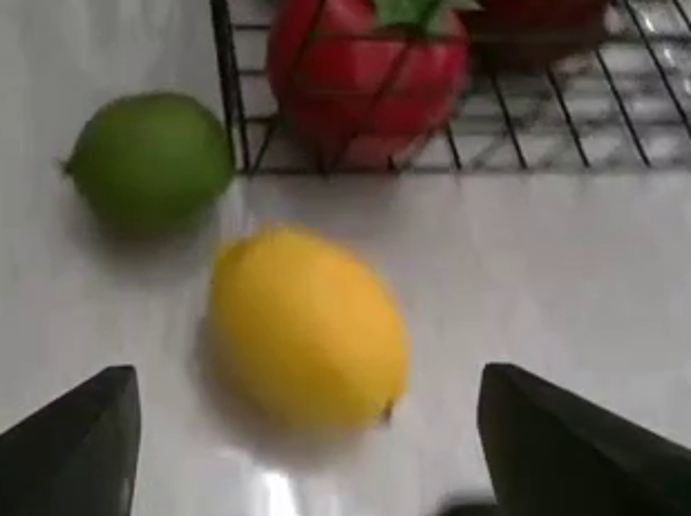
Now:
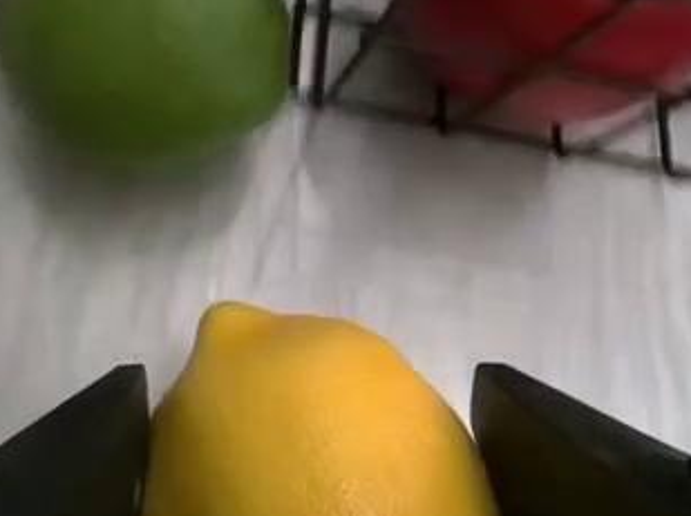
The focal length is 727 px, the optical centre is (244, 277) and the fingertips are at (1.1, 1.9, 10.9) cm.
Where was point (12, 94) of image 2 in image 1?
[89, 203]
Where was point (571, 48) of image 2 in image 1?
[367, 120]
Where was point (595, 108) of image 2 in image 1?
[403, 145]
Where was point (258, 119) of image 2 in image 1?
[220, 189]
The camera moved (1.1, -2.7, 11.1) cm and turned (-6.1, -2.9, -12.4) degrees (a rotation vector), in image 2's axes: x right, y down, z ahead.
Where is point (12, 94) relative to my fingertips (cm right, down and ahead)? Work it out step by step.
In image 1: (89, 203)
Lens distortion: small
With the camera's turn undone = (89, 203) rotated by (6.1, 2.9, 12.4) degrees = (152, 97)
Parallax in x = 152 − 12 = 140 px
Pixels from centre = 152 − 244 = -92 px
Depth = (focal length × move right − pixels from centre × move ahead) ÷ parallax = (727 × 1.1 − (-92) × 11.1) ÷ 140 = (799.7 − (-1021.2)) ÷ 140 = 1820.9 ÷ 140 = 13.0 cm
Right of the camera = (x − centre x) × depth ÷ focal length = (12 − 244) × 13.0 ÷ 727 = -4.1 cm
Down from the camera = (y − centre y) × depth ÷ focal length = (94 − 277) × 13.0 ÷ 727 = -3.3 cm
Offset = (right, down, depth) − fingertips = (-4.1, -3.3, 13.0) − (1.1, 1.9, 10.9) = (-5.2, -5.2, 2.1) cm
Between the fingers? no
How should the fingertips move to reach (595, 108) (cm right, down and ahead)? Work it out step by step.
In image 1: (403, 145)
Lens distortion: small
With the camera's turn undone = (403, 145) rotated by (6.1, 2.9, 12.4) degrees = (480, 105)
Parallax in x = 480 − 595 = -115 px
Pixels from centre = 480 − 244 = 236 px
Depth = (focal length × move right − pixels from centre × move ahead) ÷ parallax = (727 × 1.1 − 236 × 11.1) ÷ (-115) = (799.7 − 2619.6) ÷ (-115) = -1819.9 ÷ (-115) = 15.8 cm
Right of the camera = (x − centre x) × depth ÷ focal length = (595 − 244) × 15.8 ÷ 727 = 7.6 cm
Down from the camera = (y − centre y) × depth ÷ focal length = (108 − 277) × 15.8 ÷ 727 = -3.7 cm
Offset = (right, down, depth) − fingertips = (7.6, -3.7, 15.8) − (1.1, 1.9, 10.9) = (6.5, -5.6, 4.9) cm
Between the fingers? no
